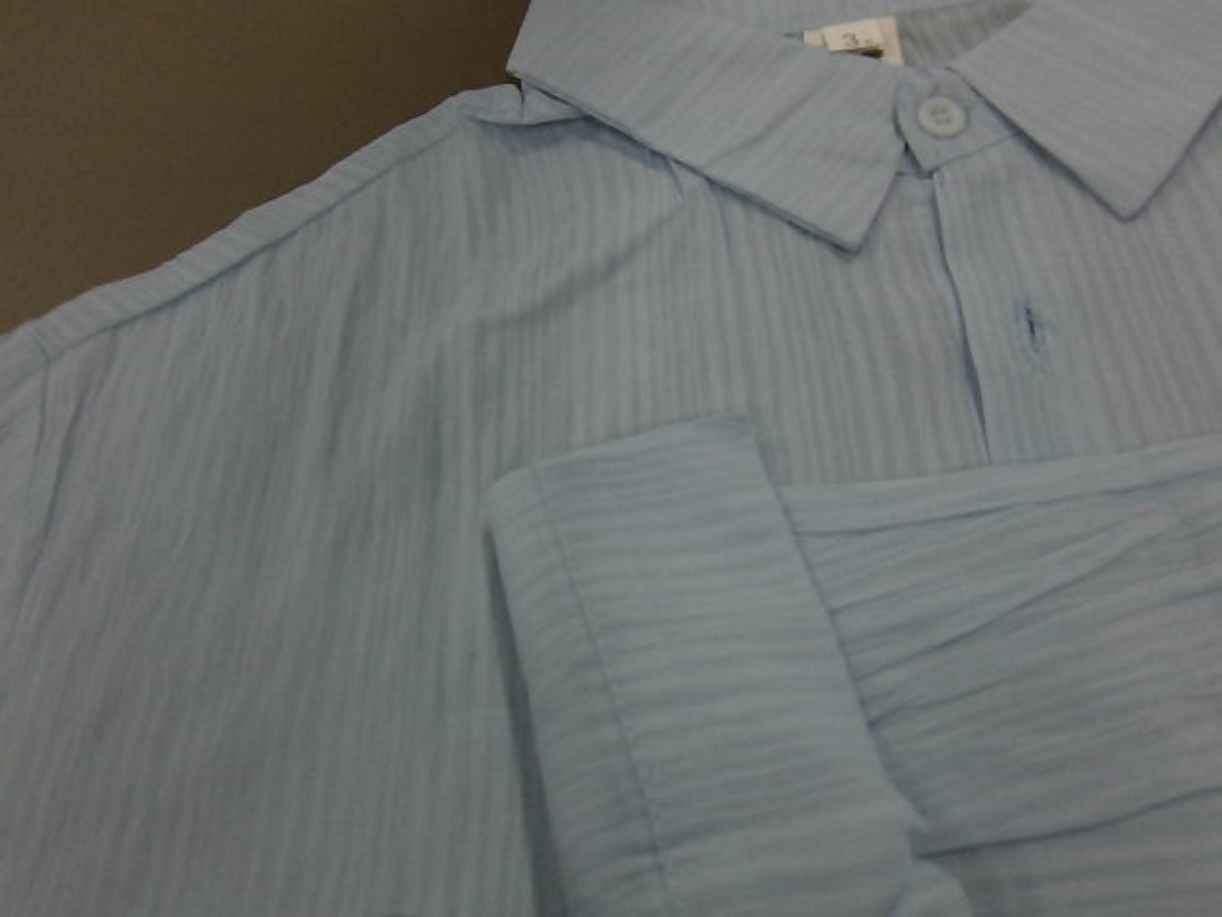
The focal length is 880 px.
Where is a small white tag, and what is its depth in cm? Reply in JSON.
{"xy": [867, 37], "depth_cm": 24.8}
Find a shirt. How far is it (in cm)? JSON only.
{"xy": [711, 214], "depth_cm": 23.1}
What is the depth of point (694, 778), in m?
0.169
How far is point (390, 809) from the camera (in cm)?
17.6
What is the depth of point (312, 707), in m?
0.189
